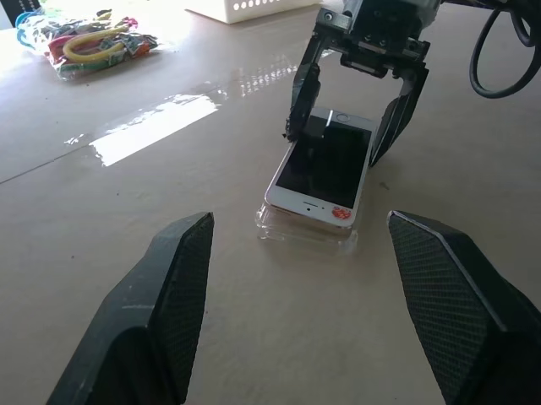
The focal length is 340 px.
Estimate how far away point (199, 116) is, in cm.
30.2
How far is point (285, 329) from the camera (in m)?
0.157
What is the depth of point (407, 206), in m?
0.217
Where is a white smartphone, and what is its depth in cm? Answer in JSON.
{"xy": [316, 185], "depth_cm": 22.0}
